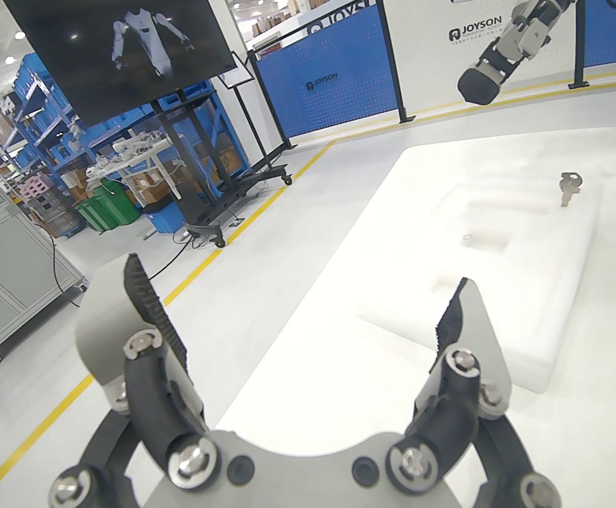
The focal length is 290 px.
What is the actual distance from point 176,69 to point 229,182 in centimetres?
95.3

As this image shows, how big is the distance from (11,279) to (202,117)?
2051mm

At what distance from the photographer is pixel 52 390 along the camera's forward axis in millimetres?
1493

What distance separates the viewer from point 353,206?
196.6 cm

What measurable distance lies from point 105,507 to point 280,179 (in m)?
3.09

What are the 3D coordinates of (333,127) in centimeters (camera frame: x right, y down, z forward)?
(32.0, -157.5, 369.5)

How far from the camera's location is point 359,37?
275.4 cm

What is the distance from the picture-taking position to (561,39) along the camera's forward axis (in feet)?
7.10

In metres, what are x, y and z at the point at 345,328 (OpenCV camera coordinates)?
(0.047, 0.092, 0.358)

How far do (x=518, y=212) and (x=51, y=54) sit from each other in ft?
7.17

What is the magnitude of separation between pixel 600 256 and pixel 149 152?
2728 millimetres

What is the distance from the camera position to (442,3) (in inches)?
90.93

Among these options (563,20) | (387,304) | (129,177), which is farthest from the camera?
(129,177)

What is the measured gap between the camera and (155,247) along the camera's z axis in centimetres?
270.9

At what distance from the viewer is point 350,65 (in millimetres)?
2962

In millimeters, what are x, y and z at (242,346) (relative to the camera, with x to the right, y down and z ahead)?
(-291, 408, 1272)

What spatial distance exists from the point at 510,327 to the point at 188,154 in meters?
2.46

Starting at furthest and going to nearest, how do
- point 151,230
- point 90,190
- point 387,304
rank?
1. point 90,190
2. point 151,230
3. point 387,304

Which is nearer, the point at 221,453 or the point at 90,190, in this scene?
the point at 221,453

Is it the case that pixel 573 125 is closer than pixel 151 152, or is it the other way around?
pixel 573 125

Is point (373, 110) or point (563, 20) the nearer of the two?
point (563, 20)

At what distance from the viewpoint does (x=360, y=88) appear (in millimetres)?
3072

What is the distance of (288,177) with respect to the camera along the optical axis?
9.112 feet
